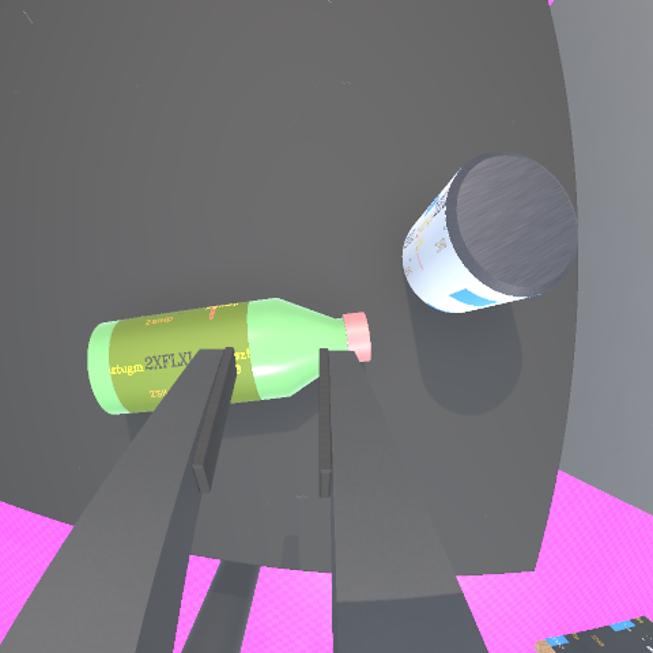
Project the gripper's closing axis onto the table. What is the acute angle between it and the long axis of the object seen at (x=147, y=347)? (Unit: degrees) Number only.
8
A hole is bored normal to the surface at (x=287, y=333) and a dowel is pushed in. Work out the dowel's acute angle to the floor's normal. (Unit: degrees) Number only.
31
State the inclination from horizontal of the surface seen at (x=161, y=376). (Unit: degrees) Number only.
15
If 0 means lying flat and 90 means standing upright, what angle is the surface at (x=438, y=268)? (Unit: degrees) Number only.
90
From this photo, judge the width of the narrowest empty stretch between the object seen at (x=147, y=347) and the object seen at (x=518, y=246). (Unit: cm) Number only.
4.1
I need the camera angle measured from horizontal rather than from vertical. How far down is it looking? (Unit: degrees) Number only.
87
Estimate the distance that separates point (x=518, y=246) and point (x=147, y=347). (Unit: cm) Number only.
20.2
